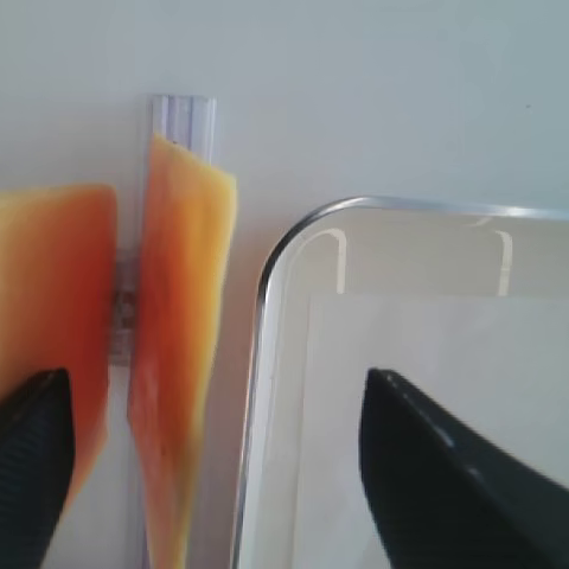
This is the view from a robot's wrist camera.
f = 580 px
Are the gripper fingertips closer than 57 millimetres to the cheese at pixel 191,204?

yes

